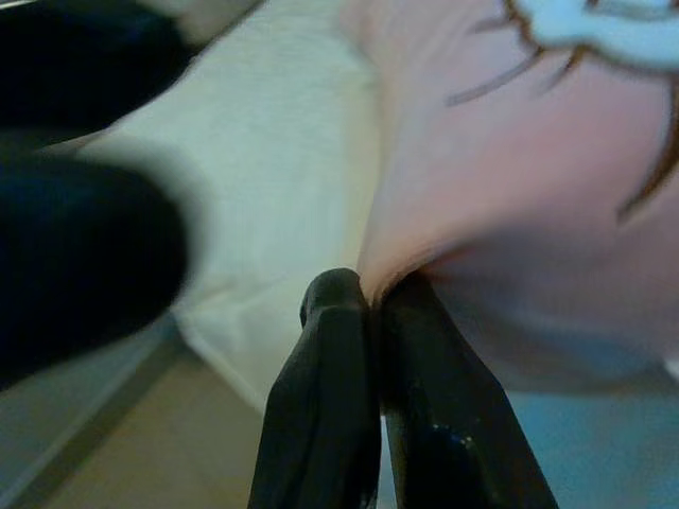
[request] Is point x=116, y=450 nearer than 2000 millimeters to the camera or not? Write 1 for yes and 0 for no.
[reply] 1
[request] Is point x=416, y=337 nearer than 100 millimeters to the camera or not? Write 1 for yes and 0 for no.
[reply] 1
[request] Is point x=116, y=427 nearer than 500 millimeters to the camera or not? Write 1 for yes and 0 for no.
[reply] 0
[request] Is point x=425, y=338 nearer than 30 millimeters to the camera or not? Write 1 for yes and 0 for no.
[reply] 0
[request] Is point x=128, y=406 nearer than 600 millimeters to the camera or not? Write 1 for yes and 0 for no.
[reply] 0
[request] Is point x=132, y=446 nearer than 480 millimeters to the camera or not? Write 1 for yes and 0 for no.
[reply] 0
